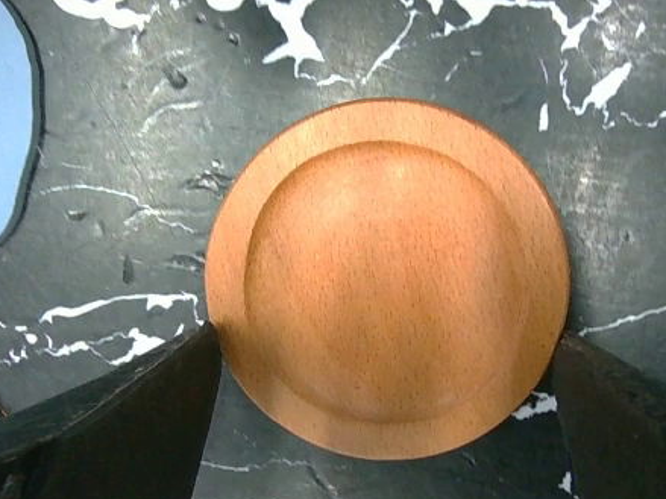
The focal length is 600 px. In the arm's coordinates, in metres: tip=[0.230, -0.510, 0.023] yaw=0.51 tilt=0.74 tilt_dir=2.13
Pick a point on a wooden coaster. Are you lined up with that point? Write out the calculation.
Wooden coaster: at (390, 273)
Spot straight below the gripper: (383, 344)
Offset right in the picture ≈ 0.002 m
Offset up in the picture ≈ 0.018 m
Picture right, in the arm's axes = (cos(yaw), sin(yaw)) = (cos(0.51), sin(0.51)) = (0.873, 0.488)
Picture up, in the arm's axes = (-sin(yaw), cos(yaw)) = (-0.488, 0.873)
Move = offset right × picture right + offset up × picture up = 0.002 × (0.873, 0.488) + 0.018 × (-0.488, 0.873) = (-0.007, 0.017) m
Target = tip + move = (0.230, -0.510) + (-0.007, 0.017) = (0.223, -0.493) m
Length of the move = √((-0.007)² + 0.017²) = 0.018 m
Lined up (within 0.02 m)? 0.018 < 0.02, so yes
